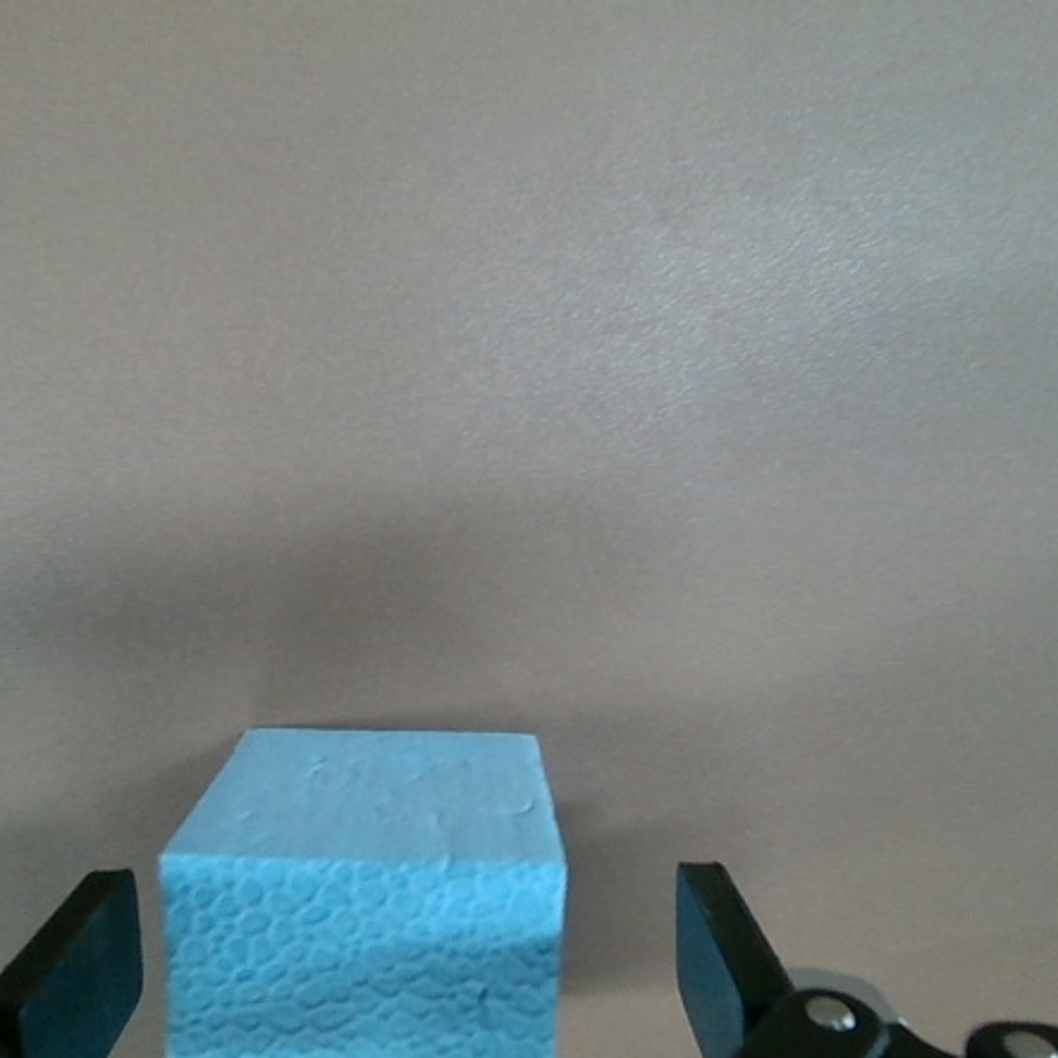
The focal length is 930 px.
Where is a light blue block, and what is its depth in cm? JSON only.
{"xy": [364, 880], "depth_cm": 13.0}
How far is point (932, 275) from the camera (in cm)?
18.2
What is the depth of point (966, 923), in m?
0.197
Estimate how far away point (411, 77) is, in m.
0.177
